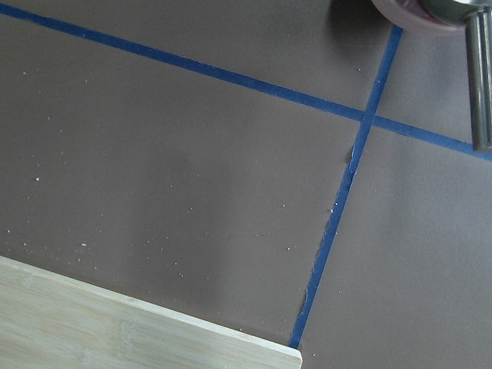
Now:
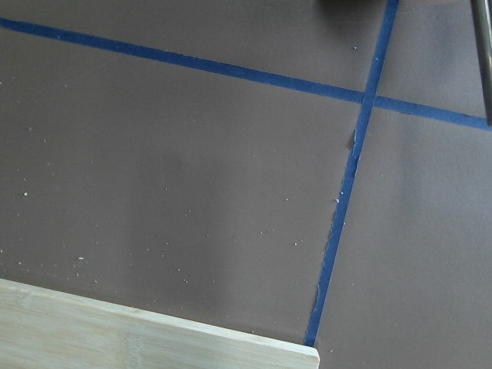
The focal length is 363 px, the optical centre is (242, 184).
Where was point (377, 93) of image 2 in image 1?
[377, 113]
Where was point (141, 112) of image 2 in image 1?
[154, 112]
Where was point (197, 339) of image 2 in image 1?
[187, 331]
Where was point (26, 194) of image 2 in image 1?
[38, 179]
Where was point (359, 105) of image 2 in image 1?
[359, 123]
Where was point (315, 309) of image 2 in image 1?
[302, 313]
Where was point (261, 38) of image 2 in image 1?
[272, 53]
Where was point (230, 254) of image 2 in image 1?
[225, 253]
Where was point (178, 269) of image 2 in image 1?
[175, 263]
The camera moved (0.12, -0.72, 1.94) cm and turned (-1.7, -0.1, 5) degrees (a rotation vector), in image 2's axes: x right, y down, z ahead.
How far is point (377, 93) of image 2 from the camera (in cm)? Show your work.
In image 1: (377, 113)
Lens distortion: small
With the camera's turn undone = (377, 113) rotated by (1.7, 0.1, -5) degrees = (371, 90)
Shift in x = 371 - 377 = -6 px, too small to triangulate
Depth by eye ≈ 32.6 cm
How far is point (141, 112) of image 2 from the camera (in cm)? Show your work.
In image 1: (154, 112)
Lens distortion: small
With the camera's turn undone = (154, 112) rotated by (1.7, 0.1, -5) degrees = (148, 109)
Shift in x = 148 - 141 = 7 px, too small to triangulate
Depth by eye ≈ 33.5 cm
